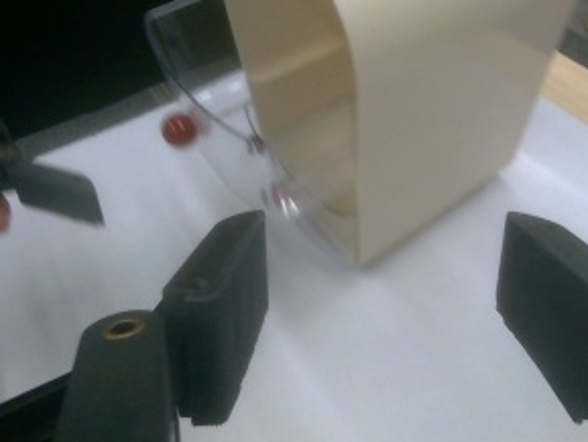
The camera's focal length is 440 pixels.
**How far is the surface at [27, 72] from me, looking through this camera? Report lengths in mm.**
about 1183 mm

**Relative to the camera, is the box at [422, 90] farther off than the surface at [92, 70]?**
no

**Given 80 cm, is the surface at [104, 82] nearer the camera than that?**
no

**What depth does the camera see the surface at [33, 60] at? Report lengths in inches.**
about 46.0 in

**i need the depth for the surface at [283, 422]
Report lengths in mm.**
about 264 mm

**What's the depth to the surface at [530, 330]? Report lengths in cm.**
about 8.2 cm

